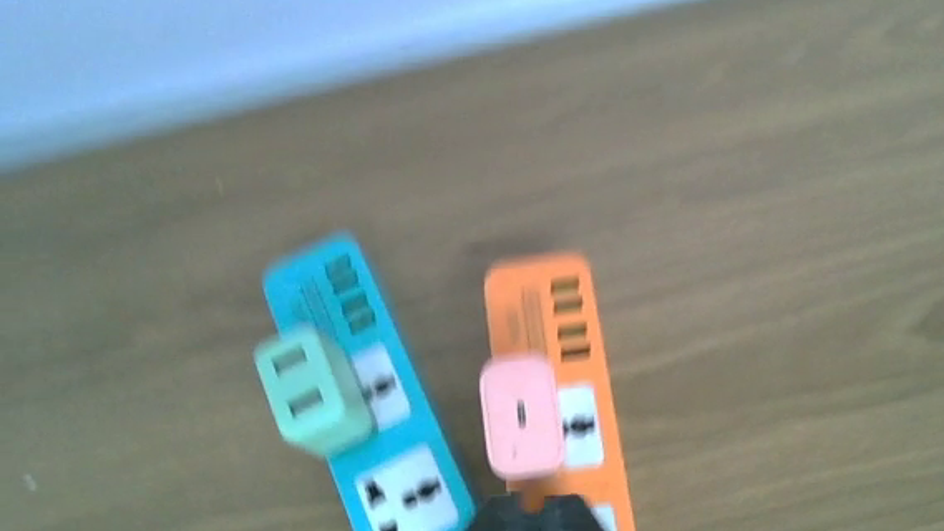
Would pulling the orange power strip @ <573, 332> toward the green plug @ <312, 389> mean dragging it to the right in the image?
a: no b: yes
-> a
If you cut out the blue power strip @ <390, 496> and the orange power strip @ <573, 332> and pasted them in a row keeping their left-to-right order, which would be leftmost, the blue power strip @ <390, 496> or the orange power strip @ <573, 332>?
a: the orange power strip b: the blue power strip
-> b
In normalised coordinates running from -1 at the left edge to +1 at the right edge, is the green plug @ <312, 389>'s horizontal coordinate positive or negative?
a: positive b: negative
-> b
